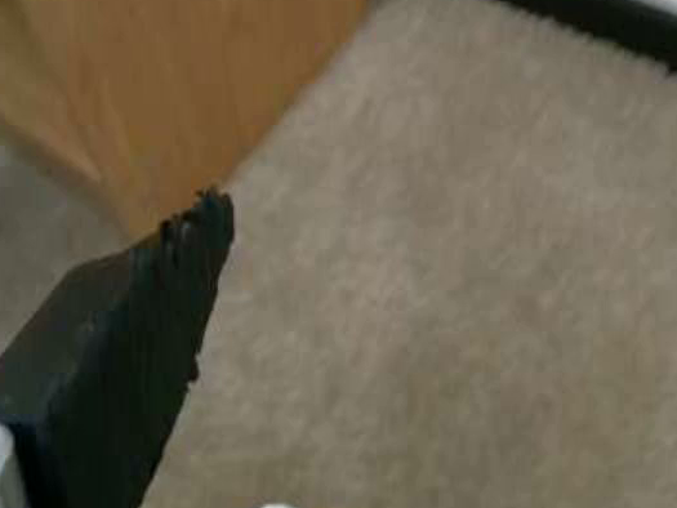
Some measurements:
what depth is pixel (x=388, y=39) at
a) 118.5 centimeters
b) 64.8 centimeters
b) 64.8 centimeters
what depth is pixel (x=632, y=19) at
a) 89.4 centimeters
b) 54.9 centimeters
b) 54.9 centimeters
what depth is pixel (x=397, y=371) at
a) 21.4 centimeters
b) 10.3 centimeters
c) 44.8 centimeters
c) 44.8 centimeters
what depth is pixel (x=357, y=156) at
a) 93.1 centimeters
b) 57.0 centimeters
b) 57.0 centimeters
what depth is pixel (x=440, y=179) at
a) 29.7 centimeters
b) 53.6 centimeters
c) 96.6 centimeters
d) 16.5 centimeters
b) 53.6 centimeters
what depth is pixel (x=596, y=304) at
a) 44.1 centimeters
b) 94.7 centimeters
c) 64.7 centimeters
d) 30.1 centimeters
a) 44.1 centimeters
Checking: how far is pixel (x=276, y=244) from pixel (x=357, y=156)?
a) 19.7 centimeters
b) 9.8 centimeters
b) 9.8 centimeters
